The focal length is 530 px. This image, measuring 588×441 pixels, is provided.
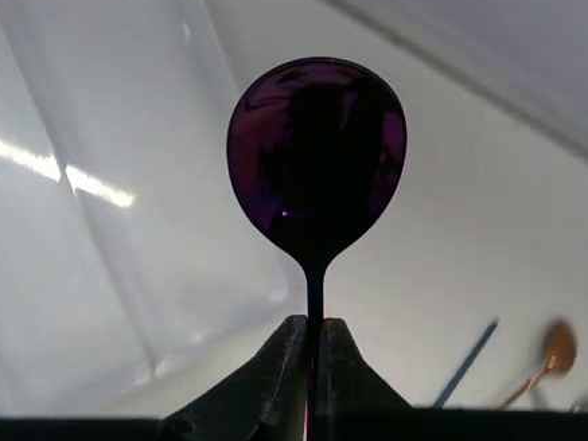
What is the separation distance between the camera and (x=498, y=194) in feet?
1.36

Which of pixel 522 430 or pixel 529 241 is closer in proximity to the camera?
pixel 522 430

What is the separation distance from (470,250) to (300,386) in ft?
1.11

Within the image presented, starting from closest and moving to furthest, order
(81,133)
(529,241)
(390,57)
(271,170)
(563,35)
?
(271,170)
(81,133)
(563,35)
(390,57)
(529,241)

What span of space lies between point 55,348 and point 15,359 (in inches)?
0.80

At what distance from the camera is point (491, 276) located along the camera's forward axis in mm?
406

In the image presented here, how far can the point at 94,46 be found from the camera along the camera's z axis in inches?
12.63

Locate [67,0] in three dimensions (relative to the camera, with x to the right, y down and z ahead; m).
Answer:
(-0.128, -0.124, 0.319)

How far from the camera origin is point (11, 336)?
0.953 ft

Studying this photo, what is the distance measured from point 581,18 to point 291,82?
0.29m

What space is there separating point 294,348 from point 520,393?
14.27 inches

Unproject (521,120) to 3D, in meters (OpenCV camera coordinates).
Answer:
(0.188, -0.083, 0.429)

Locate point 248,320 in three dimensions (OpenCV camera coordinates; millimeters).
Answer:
(-29, 65, 336)

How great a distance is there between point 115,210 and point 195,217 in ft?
0.15

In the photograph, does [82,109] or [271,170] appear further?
[82,109]

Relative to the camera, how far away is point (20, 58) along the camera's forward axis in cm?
30.7

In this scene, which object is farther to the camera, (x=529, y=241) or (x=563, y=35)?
(x=529, y=241)

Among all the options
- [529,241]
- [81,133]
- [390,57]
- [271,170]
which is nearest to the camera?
[271,170]

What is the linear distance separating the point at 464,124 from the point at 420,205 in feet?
0.25

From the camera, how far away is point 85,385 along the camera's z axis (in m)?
0.30

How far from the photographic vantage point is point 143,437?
3.3 cm

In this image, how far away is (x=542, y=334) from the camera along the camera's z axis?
41.7 cm

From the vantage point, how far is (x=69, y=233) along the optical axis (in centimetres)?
30.6
